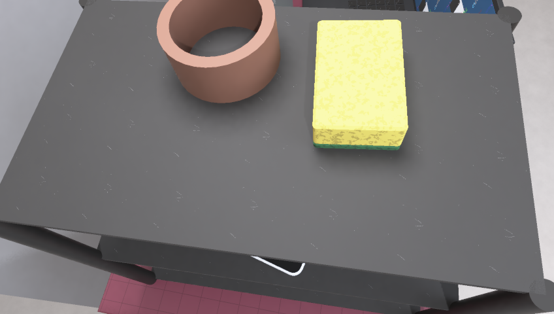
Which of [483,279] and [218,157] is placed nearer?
[483,279]

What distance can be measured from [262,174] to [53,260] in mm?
778

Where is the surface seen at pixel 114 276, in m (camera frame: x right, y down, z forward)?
(-0.260, 0.191, 0.617)

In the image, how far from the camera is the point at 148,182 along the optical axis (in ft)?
0.998

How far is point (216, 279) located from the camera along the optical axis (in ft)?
1.946

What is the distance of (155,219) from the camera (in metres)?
0.290

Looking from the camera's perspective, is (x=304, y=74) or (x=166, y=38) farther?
(x=304, y=74)

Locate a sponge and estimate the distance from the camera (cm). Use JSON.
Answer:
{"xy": [359, 86], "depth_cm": 28.4}

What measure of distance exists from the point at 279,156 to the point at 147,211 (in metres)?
0.110

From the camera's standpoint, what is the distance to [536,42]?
168.5cm

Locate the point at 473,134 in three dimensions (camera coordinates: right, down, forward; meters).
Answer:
(0.150, -0.017, 0.295)

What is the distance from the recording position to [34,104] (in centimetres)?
75.5

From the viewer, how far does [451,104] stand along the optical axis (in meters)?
0.308

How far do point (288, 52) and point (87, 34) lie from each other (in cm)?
20.3

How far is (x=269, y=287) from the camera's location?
0.581 m

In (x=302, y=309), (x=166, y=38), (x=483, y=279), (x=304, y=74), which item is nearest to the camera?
(x=483, y=279)

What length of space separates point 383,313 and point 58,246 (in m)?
0.431

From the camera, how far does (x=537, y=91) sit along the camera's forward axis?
5.192 ft
